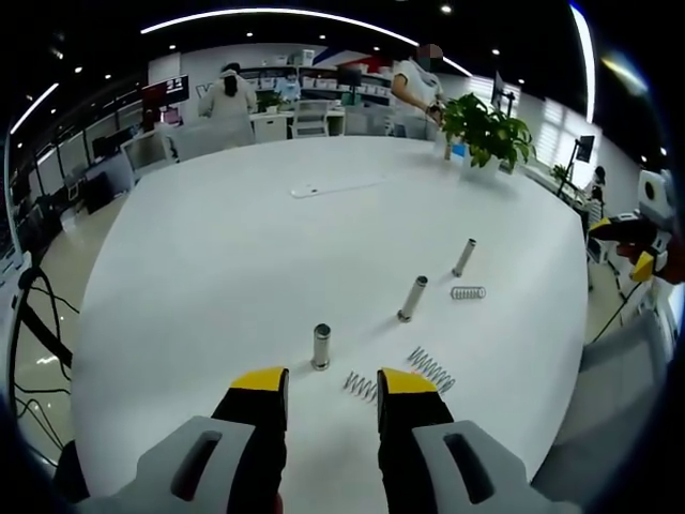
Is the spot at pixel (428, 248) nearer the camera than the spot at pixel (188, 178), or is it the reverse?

The spot at pixel (428, 248) is in front.

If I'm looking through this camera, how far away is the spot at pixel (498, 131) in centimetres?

Roughly 50.3 cm from the viewpoint.

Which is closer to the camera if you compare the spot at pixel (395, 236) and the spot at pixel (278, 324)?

Pretty sure it's the spot at pixel (278, 324).

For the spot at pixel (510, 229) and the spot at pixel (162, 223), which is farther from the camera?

The spot at pixel (510, 229), by depth.

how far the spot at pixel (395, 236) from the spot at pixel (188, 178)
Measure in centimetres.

Approximately 61.4 cm.

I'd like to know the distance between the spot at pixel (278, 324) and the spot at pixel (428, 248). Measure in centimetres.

The distance is about 24.9 cm.

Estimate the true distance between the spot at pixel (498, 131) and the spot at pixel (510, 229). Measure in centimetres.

It's about 38.1 cm.

